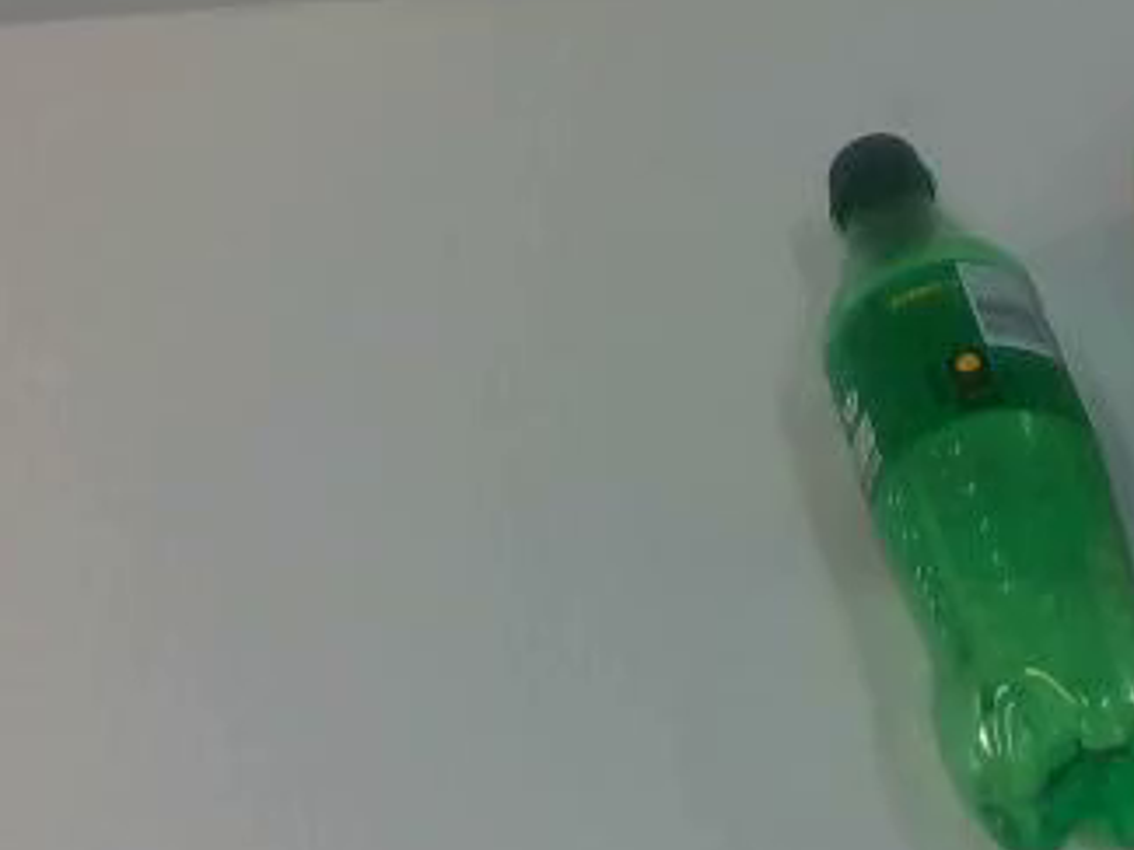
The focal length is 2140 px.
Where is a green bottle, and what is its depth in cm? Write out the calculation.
Pixel: (1076, 708)
Endpoints: (885, 541), (1097, 450)
Size in the image = √((1097 − 885)² + (541 − 450)²) = 231 px
Real size ≈ 5.6 cm
Depth = focal length × real size ÷ size in the image = 2140 × 5.6 ÷ 231 = 51.9 cm
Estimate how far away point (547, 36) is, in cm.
73.8
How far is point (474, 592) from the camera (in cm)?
56.0
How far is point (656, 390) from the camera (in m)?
0.612
